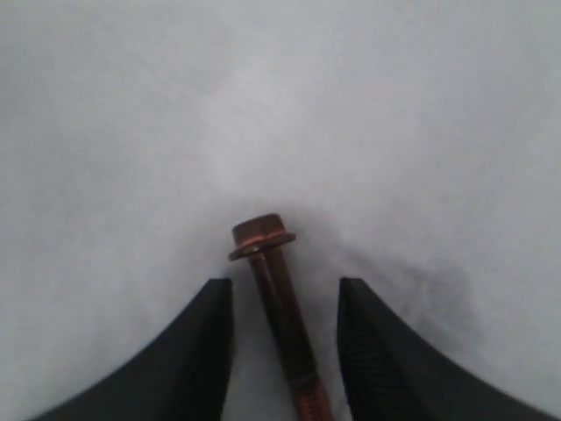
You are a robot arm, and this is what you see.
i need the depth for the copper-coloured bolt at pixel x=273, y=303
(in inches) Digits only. 4.8
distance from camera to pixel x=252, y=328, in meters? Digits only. 0.133
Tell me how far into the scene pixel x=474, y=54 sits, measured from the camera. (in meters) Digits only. 0.164
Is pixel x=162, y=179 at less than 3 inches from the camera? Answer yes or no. No
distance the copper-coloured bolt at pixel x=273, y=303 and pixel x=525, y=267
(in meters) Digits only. 0.091
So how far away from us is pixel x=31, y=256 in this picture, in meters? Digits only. 0.129
